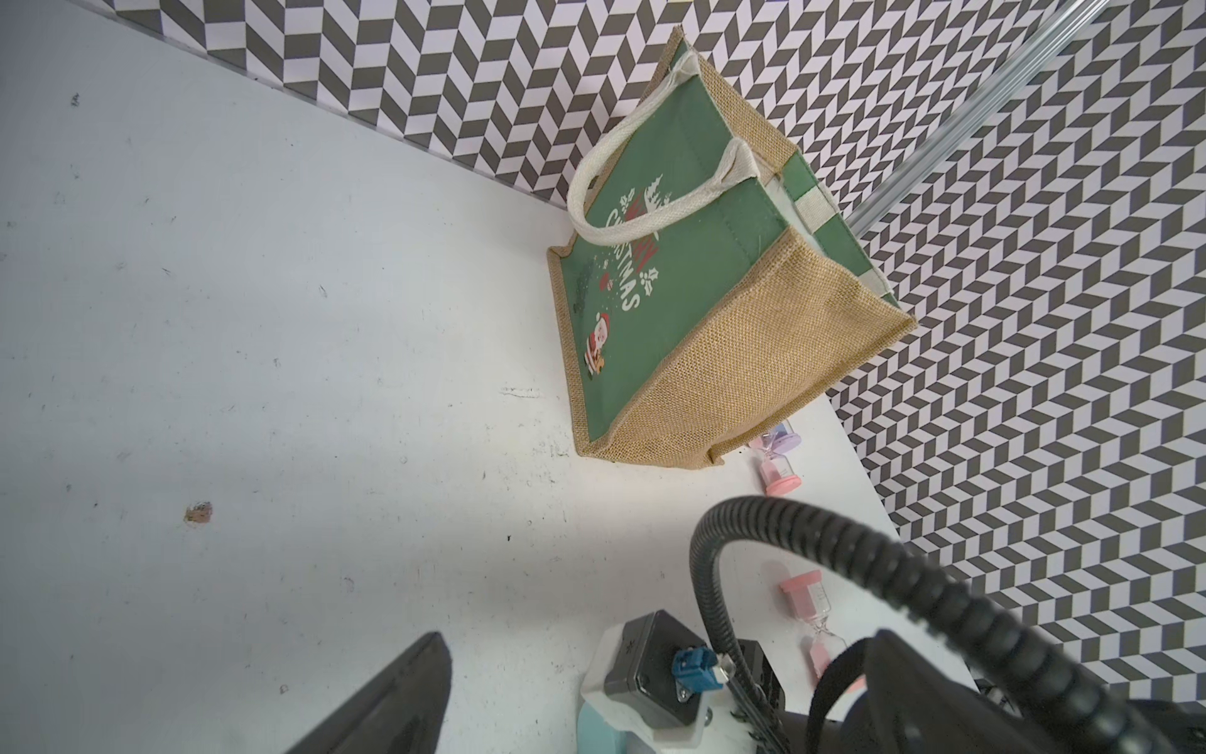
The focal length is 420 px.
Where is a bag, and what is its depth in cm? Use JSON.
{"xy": [722, 294], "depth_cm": 26.6}
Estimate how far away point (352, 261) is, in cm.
33.3
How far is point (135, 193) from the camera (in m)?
0.271
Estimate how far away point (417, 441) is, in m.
0.293
